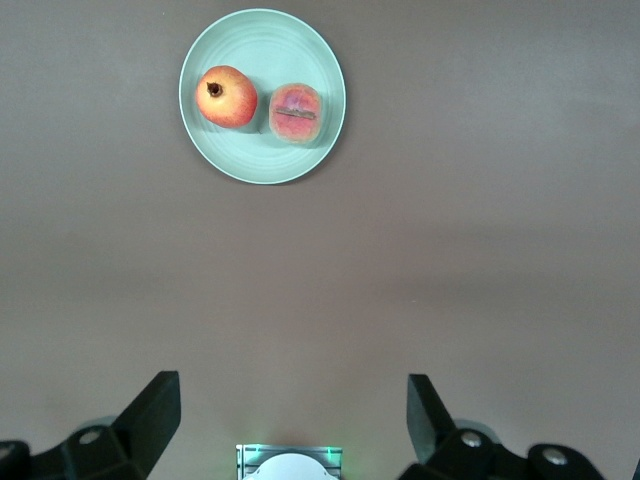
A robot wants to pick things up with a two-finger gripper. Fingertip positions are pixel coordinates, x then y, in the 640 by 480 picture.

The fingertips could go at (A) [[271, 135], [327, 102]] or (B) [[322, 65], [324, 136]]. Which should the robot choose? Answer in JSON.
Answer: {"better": "A", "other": "slips"}

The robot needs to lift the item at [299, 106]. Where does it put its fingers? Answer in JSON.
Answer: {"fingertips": [[264, 114], [328, 114]]}

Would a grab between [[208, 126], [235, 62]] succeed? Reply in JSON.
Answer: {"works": true}

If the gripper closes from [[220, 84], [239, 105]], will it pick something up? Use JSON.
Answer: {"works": false, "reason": "too_narrow"}

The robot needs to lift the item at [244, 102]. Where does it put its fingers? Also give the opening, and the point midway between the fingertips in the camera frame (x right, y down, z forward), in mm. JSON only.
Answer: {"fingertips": [[194, 86], [259, 107]], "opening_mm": 86, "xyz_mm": [-123, -186, 496]}

